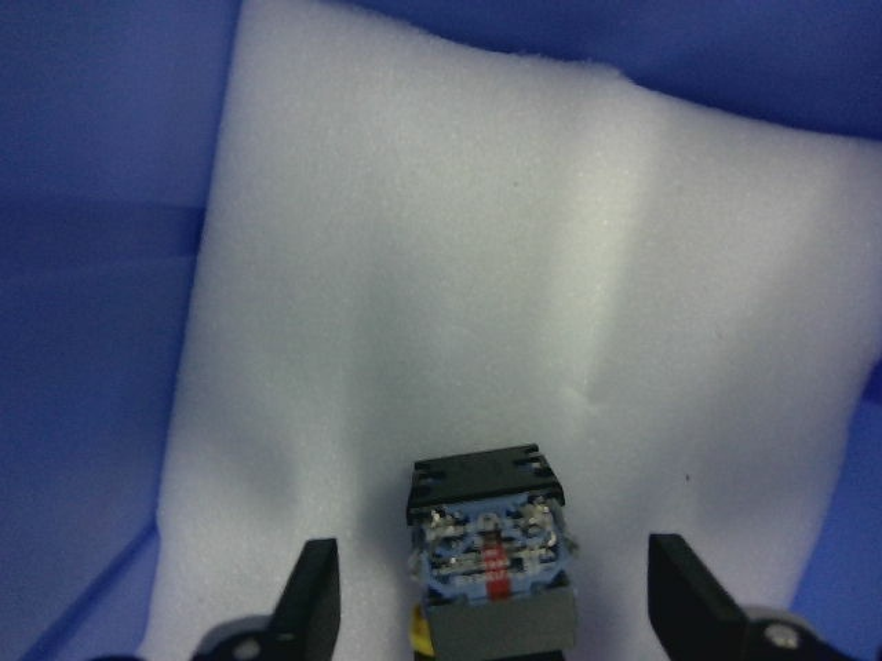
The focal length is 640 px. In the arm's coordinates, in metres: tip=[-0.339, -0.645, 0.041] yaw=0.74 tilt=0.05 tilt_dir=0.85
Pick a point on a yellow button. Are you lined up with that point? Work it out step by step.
Yellow button: pixel (489, 579)
Where the gripper would land: (491, 562)
Gap right in the image ≈ -0.002 m
Gap up in the image ≈ 0.008 m (as if seen from straight overhead; perspective puts the point's pixel below the landing spot)
Image right, in the arm's axes = (cos(yaw), sin(yaw)) = (cos(0.74), sin(0.74)) = (0.738, 0.674)
Image up, in the arm's axes = (-sin(yaw), cos(yaw)) = (-0.674, 0.738)
Move = gap right * image right + gap up * image up = -0.002 * (0.738, 0.674) + 0.008 * (-0.674, 0.738) = (-0.007, 0.005) m
Target = tip + move = (-0.339, -0.645) + (-0.007, 0.005) = (-0.346, -0.640) m
Distance to move = sqrt((-0.007)^2 + 0.005^2) = 0.009 m
Lined up (within 0.02 m)? 0.009 < 0.02, so yes
